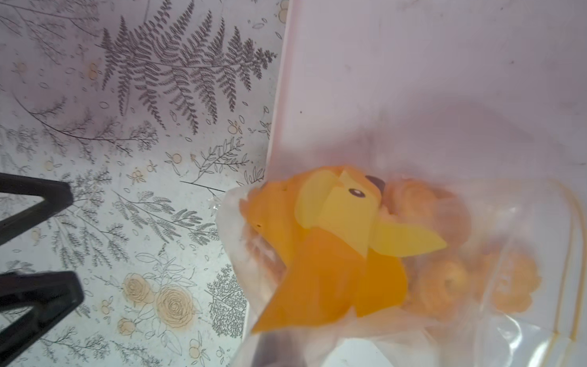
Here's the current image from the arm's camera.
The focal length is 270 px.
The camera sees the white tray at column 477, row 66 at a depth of 19.9 cm.
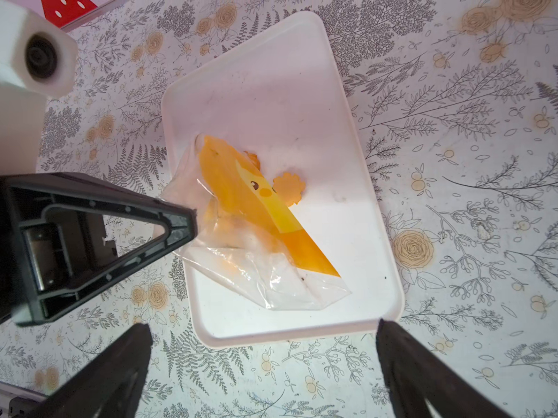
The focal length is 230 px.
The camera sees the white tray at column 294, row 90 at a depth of 32.1 cm.
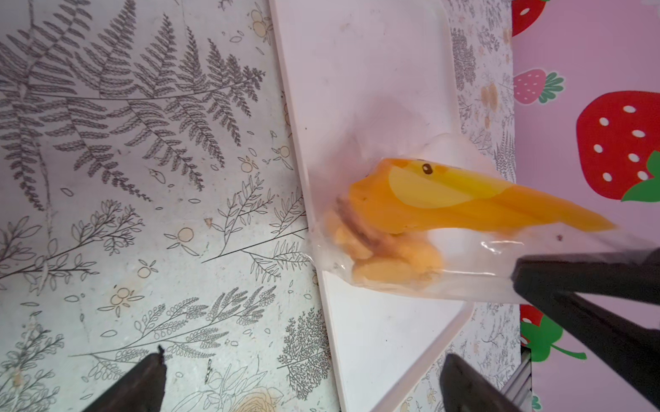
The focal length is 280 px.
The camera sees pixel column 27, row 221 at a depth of 11.1 cm.
